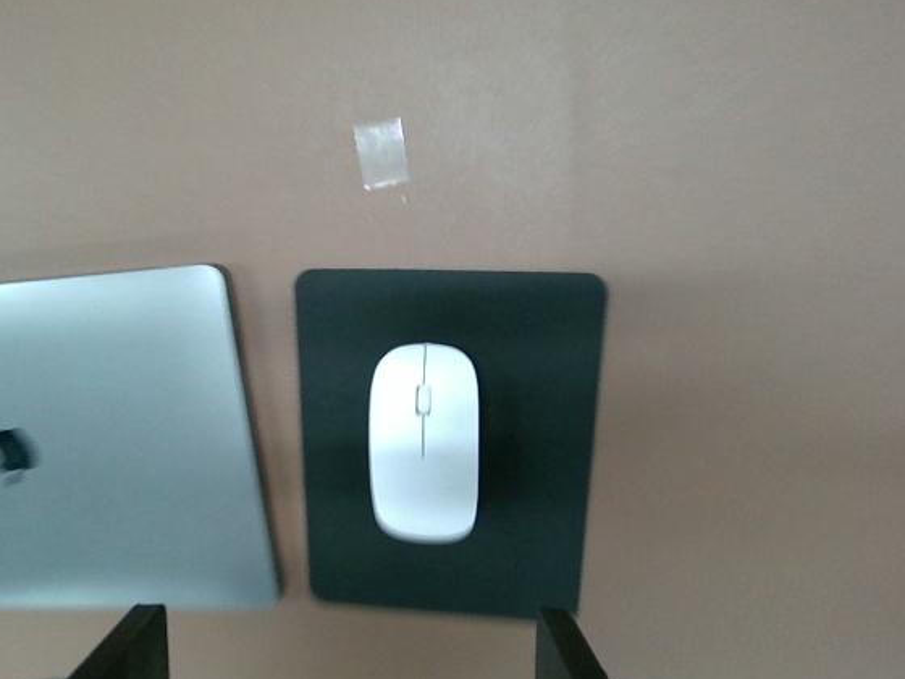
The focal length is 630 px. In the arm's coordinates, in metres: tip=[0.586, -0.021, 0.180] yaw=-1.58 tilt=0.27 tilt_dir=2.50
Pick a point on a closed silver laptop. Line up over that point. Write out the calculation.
Closed silver laptop: at (113, 411)
Where the gripper would land: (426, 401)
Error right in the image ≈ -0.182 m
Error up in the image ≈ -0.012 m
Image right, in the arm's axes = (cos(yaw), sin(yaw)) = (cos(-1.58), sin(-1.58)) = (-0.009, -1.000)
Image up, in the arm's axes = (-sin(yaw), cos(yaw)) = (1.000, -0.009)
Move = error right · image right + error up · image up = -0.182 · (-0.009, -1.000) + (-0.012) · (1.000, -0.009) = (-0.010, 0.182) m
Target = tip + move = (0.586, -0.021) + (-0.010, 0.182) = (0.576, 0.161) m
Distance to move = √((-0.010)² + 0.182²) = 0.182 m
Already lined up (within 0.02 m)? 0.182 ≥ 0.02, so no
